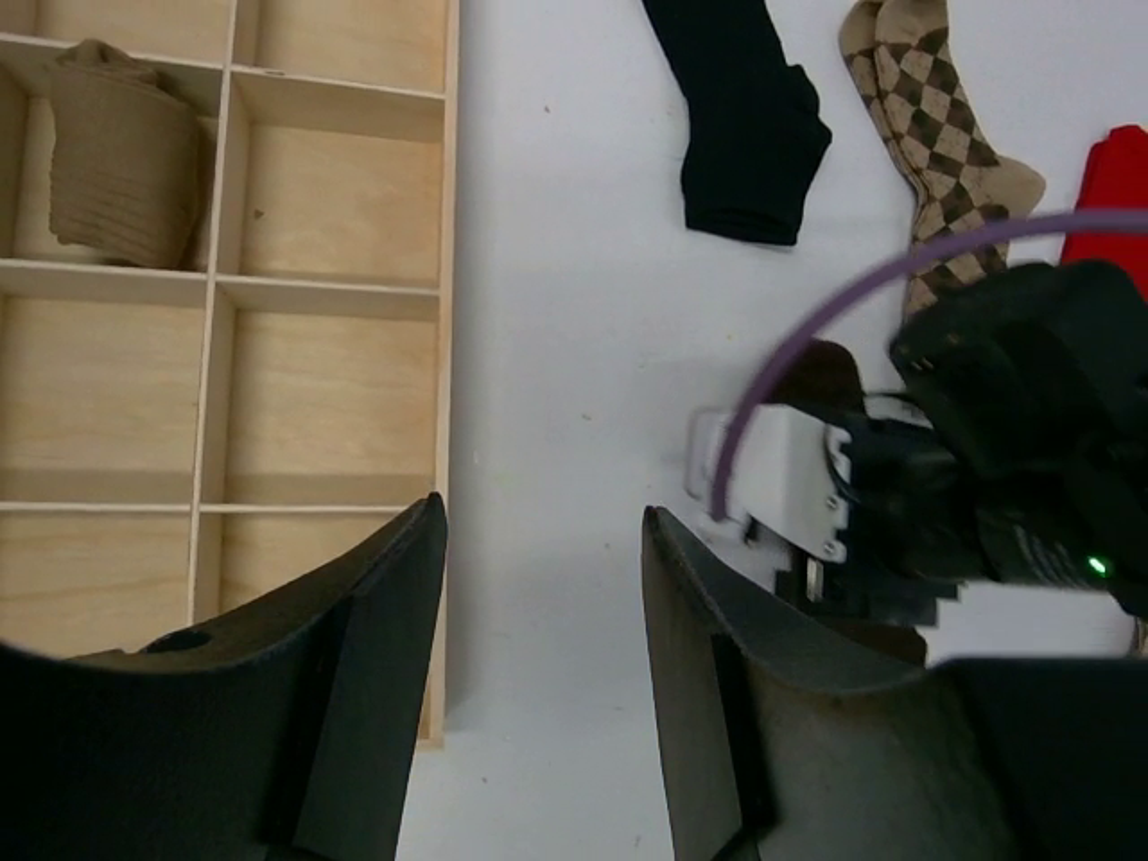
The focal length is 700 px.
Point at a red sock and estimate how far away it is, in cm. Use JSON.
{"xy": [1114, 183], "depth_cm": 51.9}
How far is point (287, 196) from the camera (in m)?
0.389
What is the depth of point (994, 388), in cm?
22.5
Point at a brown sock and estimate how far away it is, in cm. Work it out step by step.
Location: (126, 156)
Endpoints: (124, 54), (124, 259)
Size in the image = 259 - 54 = 205 px
Real size ≈ 9.7 cm
Distance from the camera = focal length × real size / size in the image = 700 × 9.7 / 205 = 33.1 cm
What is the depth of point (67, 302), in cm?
35.6
